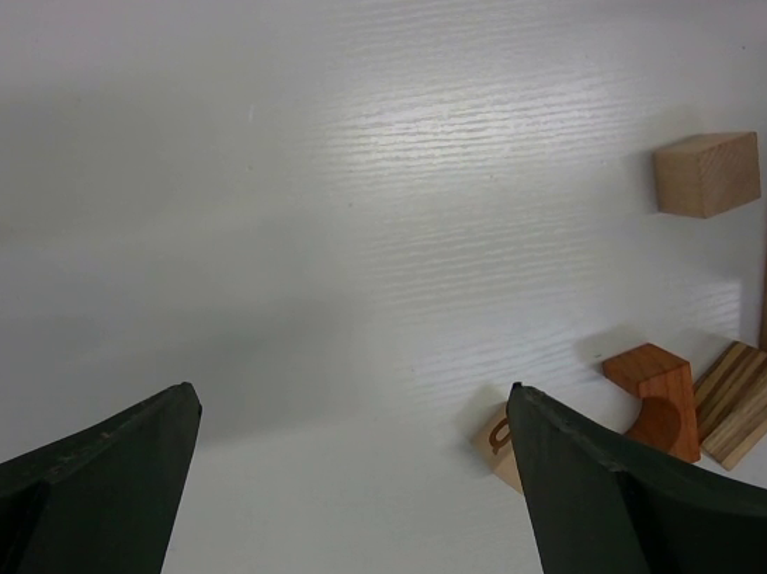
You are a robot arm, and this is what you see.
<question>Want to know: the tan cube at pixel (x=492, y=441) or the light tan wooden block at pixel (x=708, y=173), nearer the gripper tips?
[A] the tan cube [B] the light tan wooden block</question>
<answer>[A]</answer>
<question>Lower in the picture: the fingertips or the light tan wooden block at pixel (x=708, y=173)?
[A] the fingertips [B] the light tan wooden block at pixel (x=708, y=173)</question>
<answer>[A]</answer>
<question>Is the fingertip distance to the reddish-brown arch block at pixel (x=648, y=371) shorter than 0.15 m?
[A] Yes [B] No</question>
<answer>[B]</answer>
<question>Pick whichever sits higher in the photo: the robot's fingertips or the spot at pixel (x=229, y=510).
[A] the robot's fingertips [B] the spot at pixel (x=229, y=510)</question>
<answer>[A]</answer>
